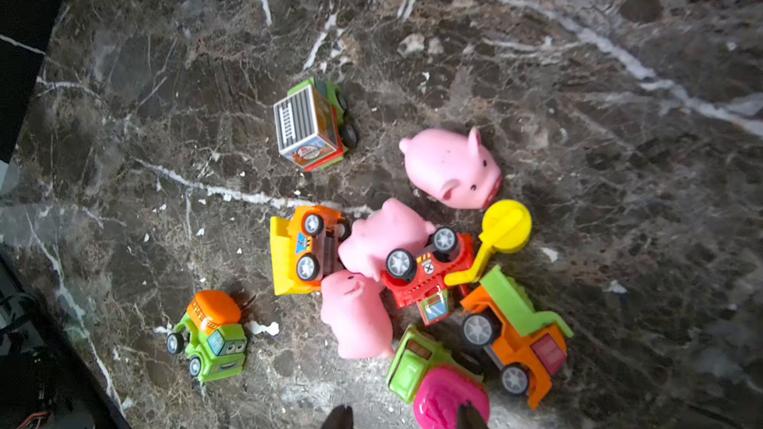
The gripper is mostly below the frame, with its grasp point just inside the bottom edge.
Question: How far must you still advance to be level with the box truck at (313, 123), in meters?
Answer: 0.100 m

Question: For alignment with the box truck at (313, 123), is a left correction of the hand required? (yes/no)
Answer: Yes

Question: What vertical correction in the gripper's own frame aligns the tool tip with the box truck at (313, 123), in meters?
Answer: 0.072 m up

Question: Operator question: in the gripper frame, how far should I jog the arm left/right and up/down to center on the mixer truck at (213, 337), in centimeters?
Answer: 11.6 cm left; 4.2 cm down

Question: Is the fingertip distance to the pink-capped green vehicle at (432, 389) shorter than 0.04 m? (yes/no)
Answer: Yes

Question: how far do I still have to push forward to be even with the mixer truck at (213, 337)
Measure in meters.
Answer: 0.078 m

